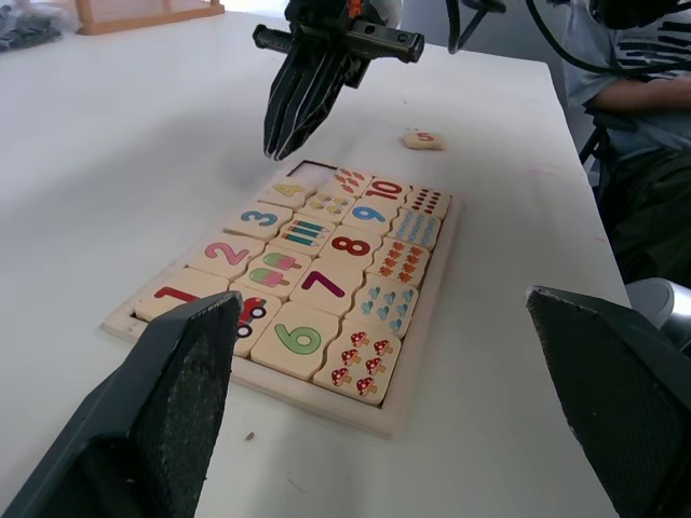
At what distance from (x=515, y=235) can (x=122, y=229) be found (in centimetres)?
24.1

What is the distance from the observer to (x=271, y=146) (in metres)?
0.252

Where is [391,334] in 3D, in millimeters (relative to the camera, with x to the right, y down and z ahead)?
(20, 33, 189)

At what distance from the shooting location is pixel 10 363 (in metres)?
0.158

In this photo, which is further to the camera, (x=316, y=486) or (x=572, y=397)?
(x=316, y=486)

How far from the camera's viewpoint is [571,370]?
8.4 cm

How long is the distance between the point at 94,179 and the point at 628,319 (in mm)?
306

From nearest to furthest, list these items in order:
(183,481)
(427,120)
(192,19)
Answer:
(183,481)
(427,120)
(192,19)

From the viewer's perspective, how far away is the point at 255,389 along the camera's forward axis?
0.527ft

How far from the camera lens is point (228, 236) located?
9.31 inches

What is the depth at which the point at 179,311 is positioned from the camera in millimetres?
78

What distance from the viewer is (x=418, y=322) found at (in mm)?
201

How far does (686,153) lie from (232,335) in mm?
1042

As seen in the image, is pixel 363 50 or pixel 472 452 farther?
pixel 363 50

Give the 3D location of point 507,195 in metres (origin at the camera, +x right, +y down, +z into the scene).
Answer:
(0.126, -0.050, 0.328)

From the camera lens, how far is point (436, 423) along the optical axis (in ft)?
0.521

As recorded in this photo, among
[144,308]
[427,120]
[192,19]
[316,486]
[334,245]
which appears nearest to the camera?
[316,486]

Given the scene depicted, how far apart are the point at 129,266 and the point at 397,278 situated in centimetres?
13.6

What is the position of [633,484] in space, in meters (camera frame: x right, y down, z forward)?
(0.046, 0.036, 0.067)

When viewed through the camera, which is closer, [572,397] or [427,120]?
[572,397]

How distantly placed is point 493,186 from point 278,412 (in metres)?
0.262

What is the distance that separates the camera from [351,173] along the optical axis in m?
0.315

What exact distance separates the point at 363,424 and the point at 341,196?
0.546ft
